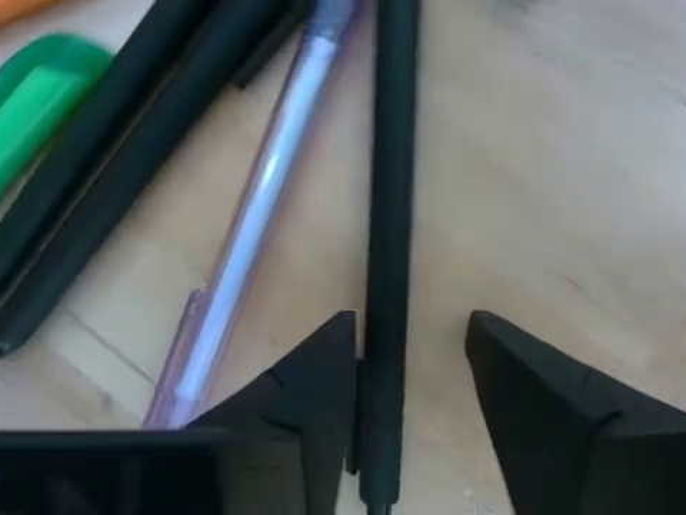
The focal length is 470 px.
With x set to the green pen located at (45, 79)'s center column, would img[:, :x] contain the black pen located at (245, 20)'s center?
no

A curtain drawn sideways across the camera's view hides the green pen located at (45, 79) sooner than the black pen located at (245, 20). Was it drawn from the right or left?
left

